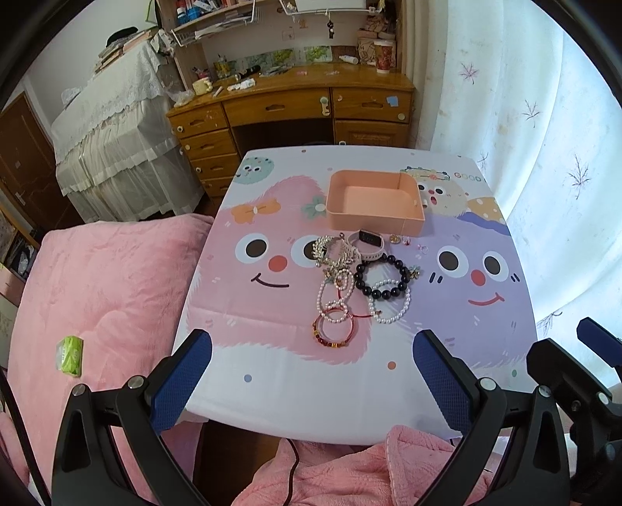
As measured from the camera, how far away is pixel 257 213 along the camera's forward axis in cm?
50.0

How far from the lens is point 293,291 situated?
395 millimetres

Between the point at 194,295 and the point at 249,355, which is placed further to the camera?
the point at 194,295

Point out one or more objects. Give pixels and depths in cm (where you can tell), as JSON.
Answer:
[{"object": "white smartwatch", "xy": [367, 243], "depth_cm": 42.5}, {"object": "pink bed", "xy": [97, 296]}, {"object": "empty peach tray", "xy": [373, 224], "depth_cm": 41.5}, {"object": "red bangle", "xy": [334, 330]}, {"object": "green packet", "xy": [70, 355]}, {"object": "white curtain", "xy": [544, 156]}]

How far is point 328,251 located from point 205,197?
4.563 ft

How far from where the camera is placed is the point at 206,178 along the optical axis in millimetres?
1296

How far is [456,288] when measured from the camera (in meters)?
0.36

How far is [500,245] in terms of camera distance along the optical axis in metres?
0.39

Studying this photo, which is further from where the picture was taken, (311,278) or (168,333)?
(168,333)

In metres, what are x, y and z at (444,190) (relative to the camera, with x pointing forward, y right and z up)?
(0.478, 0.314, 0.173)

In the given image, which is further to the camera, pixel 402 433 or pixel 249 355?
pixel 249 355

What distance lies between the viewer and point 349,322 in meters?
0.36

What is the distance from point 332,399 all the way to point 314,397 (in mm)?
26

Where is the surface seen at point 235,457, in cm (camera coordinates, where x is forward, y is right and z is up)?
(70.7, -30.3, -79.2)

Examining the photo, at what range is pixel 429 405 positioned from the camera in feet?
0.90

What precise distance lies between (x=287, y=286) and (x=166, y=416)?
0.34 metres

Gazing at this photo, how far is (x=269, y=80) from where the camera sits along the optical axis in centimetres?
87.1

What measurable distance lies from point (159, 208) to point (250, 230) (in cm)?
136.7
